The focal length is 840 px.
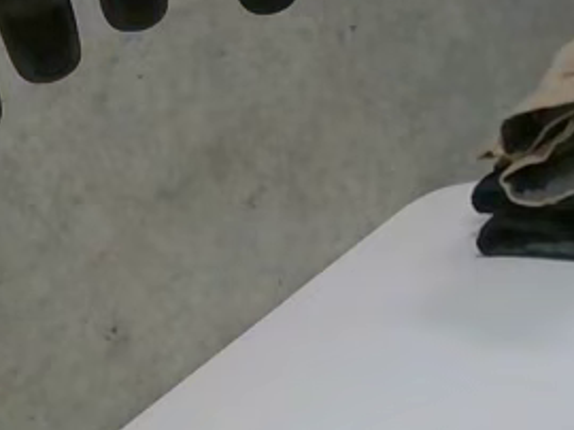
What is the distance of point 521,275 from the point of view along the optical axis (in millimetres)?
646

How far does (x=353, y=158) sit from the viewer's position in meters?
0.952

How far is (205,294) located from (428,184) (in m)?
0.351

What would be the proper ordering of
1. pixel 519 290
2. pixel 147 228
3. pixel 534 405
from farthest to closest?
pixel 147 228 > pixel 519 290 > pixel 534 405

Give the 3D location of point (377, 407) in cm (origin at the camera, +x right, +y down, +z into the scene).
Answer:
(6.0, 12.9, 54.7)

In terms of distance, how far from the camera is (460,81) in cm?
108.1

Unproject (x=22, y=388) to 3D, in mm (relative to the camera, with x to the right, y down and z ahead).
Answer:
(-220, 144, 684)

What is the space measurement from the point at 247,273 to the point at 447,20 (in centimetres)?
45.0

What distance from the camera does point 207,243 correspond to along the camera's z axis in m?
0.815

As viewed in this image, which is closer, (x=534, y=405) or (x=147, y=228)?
(x=534, y=405)

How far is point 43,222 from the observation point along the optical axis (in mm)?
714

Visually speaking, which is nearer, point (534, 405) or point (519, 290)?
point (534, 405)

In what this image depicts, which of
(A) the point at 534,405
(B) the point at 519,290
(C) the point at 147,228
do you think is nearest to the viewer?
(A) the point at 534,405

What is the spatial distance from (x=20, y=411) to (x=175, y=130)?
29.6 cm

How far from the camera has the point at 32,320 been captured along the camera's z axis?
696mm

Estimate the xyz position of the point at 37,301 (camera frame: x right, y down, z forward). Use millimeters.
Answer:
(-211, 73, 701)

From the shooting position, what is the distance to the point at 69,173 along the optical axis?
734 millimetres

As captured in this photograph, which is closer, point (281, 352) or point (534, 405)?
point (534, 405)

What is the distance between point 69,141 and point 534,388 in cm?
45.2

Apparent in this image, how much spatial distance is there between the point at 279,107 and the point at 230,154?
0.084 meters

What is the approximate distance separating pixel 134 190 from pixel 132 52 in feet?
0.417

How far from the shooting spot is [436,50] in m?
1.060

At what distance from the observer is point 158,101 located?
799mm
